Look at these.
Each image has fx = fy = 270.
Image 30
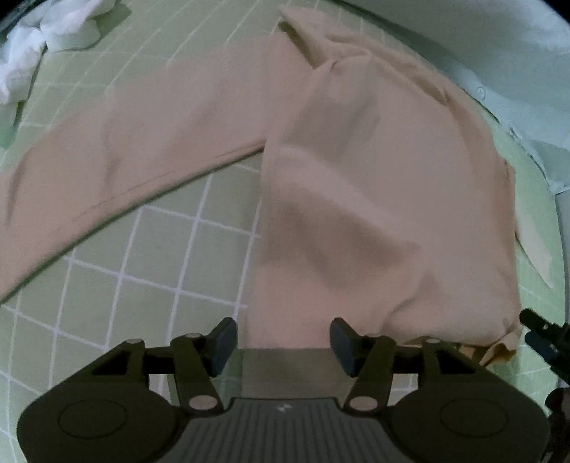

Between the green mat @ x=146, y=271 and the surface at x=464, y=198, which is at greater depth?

The surface at x=464, y=198 is further.

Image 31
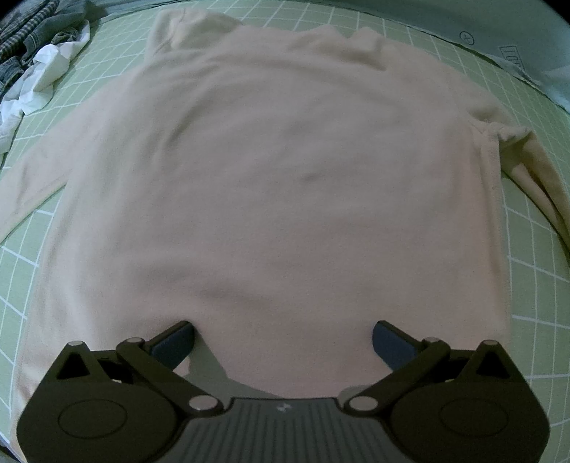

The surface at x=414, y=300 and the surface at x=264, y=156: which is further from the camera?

I think the surface at x=264, y=156.

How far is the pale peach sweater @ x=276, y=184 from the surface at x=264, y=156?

Somewhere around 26 millimeters.

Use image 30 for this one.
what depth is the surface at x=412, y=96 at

It's about 301 millimeters away.

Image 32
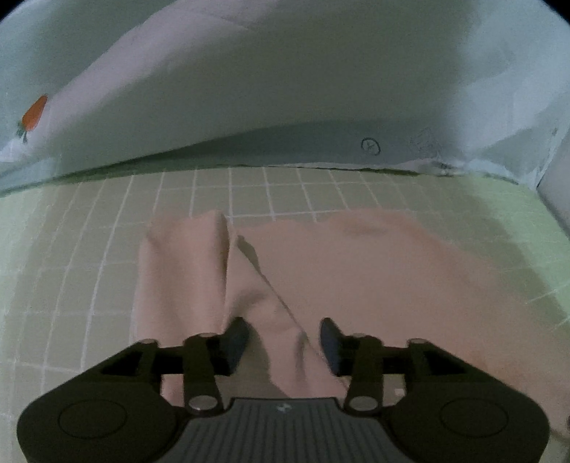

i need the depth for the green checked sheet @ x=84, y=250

Depth: 198 millimeters.

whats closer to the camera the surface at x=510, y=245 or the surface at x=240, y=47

The surface at x=240, y=47, it seems.

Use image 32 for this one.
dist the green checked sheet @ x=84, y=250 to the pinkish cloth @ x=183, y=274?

roughly 112 millimeters

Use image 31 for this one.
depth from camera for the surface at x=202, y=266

It's 157 millimeters away.

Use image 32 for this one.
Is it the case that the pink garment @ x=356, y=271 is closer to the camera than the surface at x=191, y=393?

no

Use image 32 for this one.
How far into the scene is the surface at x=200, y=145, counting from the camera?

Estimated at 279 millimeters.

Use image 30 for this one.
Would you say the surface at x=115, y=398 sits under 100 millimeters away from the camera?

yes

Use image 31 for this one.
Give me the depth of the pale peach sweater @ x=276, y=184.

The camera is 177 millimeters from the pale peach sweater @ x=276, y=184.

